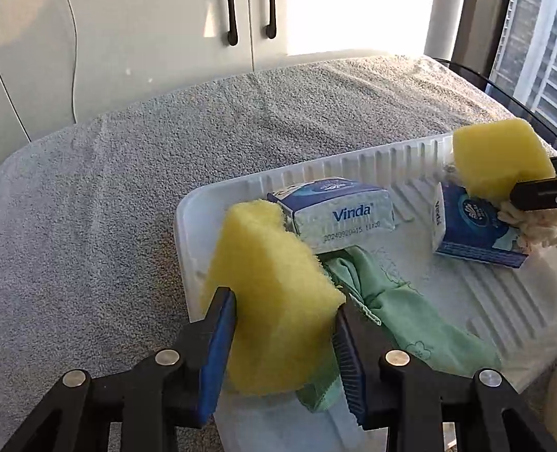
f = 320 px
Q1. Give an estimate of the distance between the blue tissue pack @ (473,223) and the yellow sponge @ (273,295). I need it in m.
A1. 0.155

Q2. Give an estimate of the distance between the Vinda tissue pack @ (339,218) and the surface at (310,435). I need it in m.
A2. 0.112

Q3. Give an estimate of the distance between the green cloth @ (406,326) and the grey towel @ (88,218). I need it in m.
A3. 0.242

